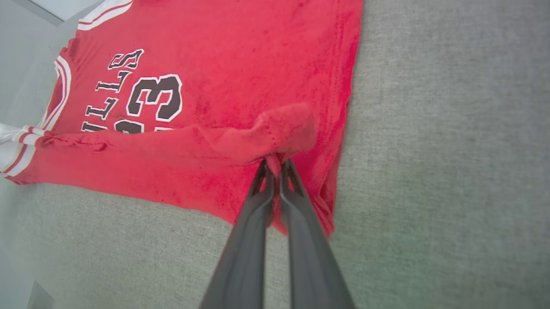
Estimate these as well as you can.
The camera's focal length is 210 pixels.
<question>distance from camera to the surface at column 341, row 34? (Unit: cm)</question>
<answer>Looks like 14.6cm.</answer>
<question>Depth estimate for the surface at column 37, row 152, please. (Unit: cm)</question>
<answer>About 25.3cm from the camera.</answer>
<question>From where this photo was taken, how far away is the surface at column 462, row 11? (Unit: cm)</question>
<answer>12.7cm or so.</answer>
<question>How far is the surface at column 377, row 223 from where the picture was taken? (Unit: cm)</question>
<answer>Roughly 11.5cm from the viewpoint.</answer>
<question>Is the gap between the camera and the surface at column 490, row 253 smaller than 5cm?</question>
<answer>no</answer>
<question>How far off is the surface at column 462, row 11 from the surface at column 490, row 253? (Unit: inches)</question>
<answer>roughly 5.7in</answer>
